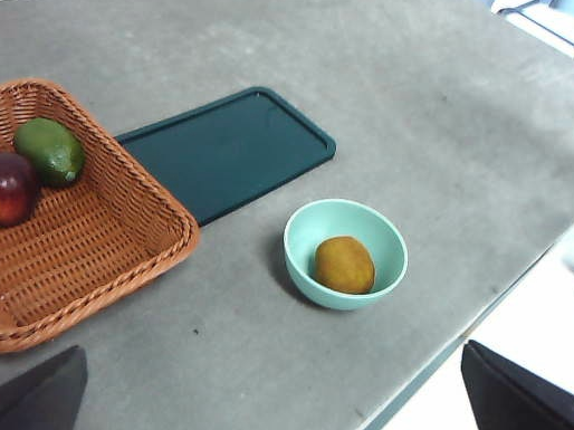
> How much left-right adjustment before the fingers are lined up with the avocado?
0.219 meters left, approximately.
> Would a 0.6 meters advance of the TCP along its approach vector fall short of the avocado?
no
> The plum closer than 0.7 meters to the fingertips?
yes
